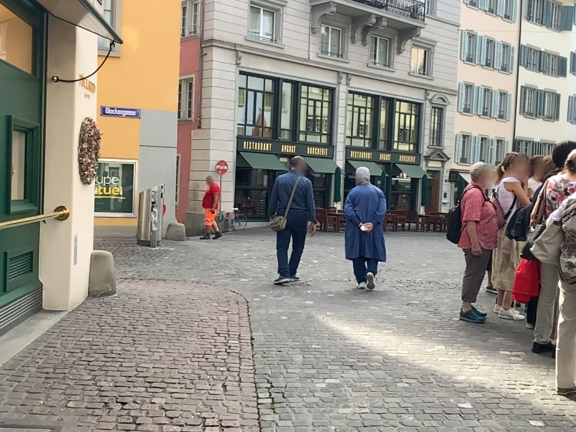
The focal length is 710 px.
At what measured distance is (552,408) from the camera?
418 centimetres

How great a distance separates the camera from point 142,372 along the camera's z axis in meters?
4.74

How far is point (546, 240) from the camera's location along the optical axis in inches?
184

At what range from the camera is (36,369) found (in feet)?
15.4

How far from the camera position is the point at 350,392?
4.50 metres

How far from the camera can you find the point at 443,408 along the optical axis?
4.19 m

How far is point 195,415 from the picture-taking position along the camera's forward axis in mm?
3988

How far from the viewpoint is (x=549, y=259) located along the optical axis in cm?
474

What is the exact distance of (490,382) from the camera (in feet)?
15.5
